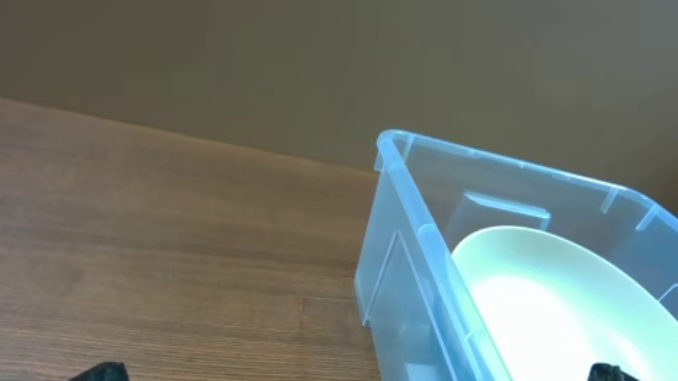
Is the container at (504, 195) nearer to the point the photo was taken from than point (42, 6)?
Yes.

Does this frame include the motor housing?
No.

